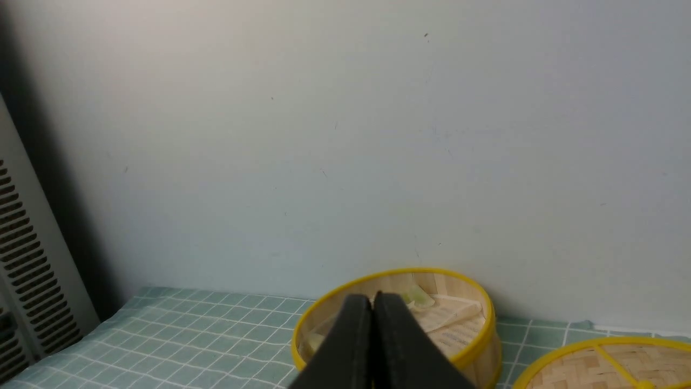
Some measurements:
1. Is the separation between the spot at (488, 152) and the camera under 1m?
Yep.
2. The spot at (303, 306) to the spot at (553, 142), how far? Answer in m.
Around 0.485m.
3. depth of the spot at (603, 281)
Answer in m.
Depth: 0.621m.
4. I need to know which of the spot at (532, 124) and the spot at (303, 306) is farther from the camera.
The spot at (303, 306) is more distant.
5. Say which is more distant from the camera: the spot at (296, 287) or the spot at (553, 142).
The farther one is the spot at (296, 287).
